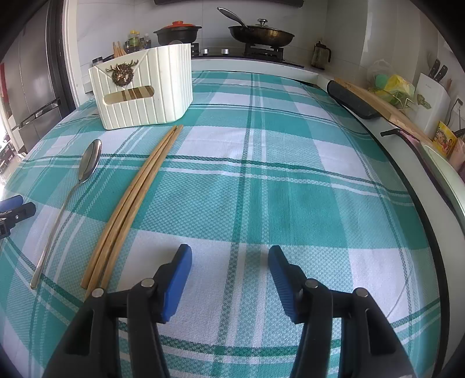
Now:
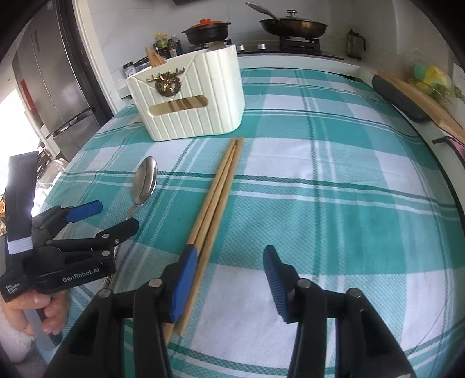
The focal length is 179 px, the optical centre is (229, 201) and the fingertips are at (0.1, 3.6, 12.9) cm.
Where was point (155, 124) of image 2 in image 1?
[107, 112]
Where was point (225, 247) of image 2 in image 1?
[147, 215]
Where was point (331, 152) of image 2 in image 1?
[266, 138]
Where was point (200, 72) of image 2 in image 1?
[151, 64]
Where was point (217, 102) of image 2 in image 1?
[163, 93]
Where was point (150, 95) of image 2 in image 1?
[106, 84]
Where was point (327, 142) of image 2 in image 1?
[264, 130]
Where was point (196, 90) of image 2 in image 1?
[146, 80]
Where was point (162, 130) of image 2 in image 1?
[112, 118]
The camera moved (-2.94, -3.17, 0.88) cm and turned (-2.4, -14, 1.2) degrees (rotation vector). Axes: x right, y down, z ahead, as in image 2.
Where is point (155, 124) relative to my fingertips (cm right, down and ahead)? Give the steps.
Match in image 1: (107, 112)
Lens distortion: too large to triangulate
Estimated depth ~ 24.2 cm
Right of the camera ~ -11.5 cm
Down from the camera ~ -11.9 cm
Offset = (right, down, depth) - fingertips = (-11.5, -11.9, 24.2) - (0.1, 3.6, 12.9) = (-11.6, -15.5, 11.3) cm
Would the fingertips close on that exact spot? no
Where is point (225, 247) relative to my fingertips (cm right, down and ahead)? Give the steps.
Match in image 1: (147, 215)
Lens distortion: small
Without the rotation = (147, 215) rotated by (2.4, 14, -1.2) degrees = (196, 208)
Shift in y = 208 - 247 = -39 px
Pixels from centre = 208 - 201 = 7 px
Depth = (focal length * move down - pixels from centre * move ahead) / shift = (179 * (-3.17) - 7 * 0.88) / (-39) = (-567.43 - 6.16) / (-39) = -573.59 / (-39) = 14.7 cm
Right of the camera = (x - centre x) * depth / focal length = (225 - 229) * 14.7 / 179 = -0.3 cm
Down from the camera = (y - centre y) * depth / focal length = (247 - 201) * 14.7 / 179 = 3.8 cm
Offset = (right, down, depth) - fingertips = (-0.3, 3.8, 14.7) - (0.1, 3.6, 12.9) = (-0.4, 0.2, 1.8) cm
Would the fingertips close on that exact spot? no
